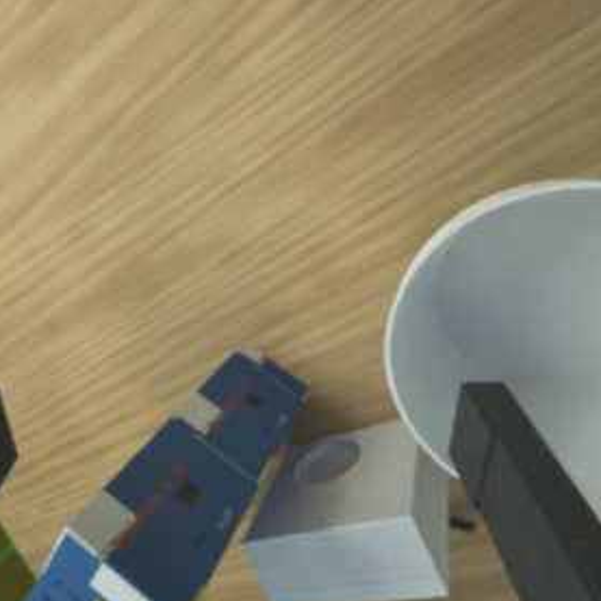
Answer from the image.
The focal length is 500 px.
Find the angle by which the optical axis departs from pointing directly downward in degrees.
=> 24°
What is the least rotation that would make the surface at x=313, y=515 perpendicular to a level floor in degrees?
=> 0°
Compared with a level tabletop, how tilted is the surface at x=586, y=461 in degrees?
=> 83°
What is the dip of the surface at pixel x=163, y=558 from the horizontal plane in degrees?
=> 90°
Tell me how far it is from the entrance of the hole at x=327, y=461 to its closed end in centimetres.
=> 0.5 cm
